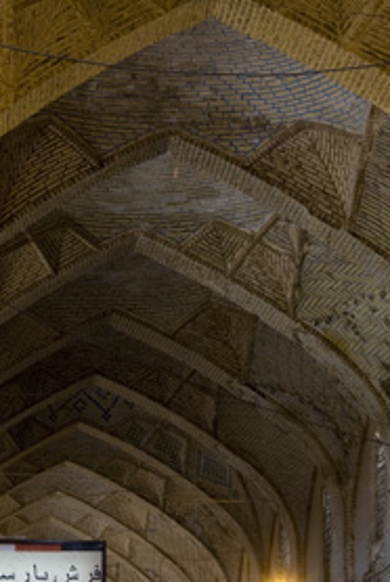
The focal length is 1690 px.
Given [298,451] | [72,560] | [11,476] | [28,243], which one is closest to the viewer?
[72,560]

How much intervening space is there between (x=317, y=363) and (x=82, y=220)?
3.17m

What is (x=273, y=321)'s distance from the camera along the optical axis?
56.4ft

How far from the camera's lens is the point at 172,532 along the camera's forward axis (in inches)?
1049

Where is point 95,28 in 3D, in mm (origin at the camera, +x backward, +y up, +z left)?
(-12370, 1902, 721)

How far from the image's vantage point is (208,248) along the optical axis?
17.1 metres

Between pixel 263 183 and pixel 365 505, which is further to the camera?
pixel 365 505

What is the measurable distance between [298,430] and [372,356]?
273 cm

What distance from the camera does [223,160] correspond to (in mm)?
15110

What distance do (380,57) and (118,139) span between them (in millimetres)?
3331

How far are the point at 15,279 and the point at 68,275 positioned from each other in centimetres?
57

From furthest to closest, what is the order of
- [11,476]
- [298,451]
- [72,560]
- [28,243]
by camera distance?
[11,476], [298,451], [28,243], [72,560]

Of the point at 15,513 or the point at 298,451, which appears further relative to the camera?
the point at 15,513

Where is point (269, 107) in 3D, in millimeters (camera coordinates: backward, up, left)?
(-14596, 1571, -639)

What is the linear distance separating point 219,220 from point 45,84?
4.64 m

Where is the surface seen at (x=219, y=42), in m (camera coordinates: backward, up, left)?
(-13.98, 2.03, -0.20)

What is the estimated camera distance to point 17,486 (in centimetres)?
2476

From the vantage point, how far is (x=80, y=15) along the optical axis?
12.3m

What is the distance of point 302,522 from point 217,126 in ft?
26.0

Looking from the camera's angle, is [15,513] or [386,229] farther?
[15,513]

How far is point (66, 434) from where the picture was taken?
2347 centimetres

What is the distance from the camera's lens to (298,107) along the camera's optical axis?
14.5 meters

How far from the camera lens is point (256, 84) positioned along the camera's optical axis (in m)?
14.4
